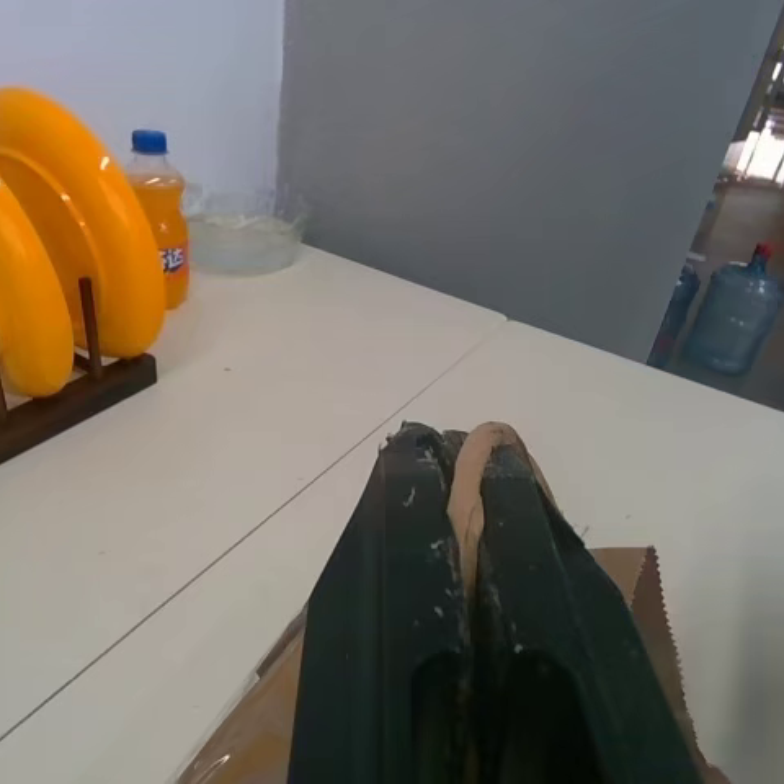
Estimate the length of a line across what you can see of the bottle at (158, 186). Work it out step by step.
Real size ≈ 14.3 cm
Endpoints: (141, 130), (188, 285)
Size in pixels = sqrt((188 - 141)^2 + (285 - 130)^2) = 162 px
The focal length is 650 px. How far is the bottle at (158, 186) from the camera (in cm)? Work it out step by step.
Depth = focal length * real size / size in pixels = 650 * 14.3 / 162 = 57.4 cm
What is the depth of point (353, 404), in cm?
51.3
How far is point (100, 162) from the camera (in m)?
0.367
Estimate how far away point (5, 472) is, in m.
0.395
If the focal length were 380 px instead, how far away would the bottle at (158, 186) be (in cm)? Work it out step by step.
Depth = focal length * real size / size in pixels = 380 * 14.3 / 162 = 33.5 cm
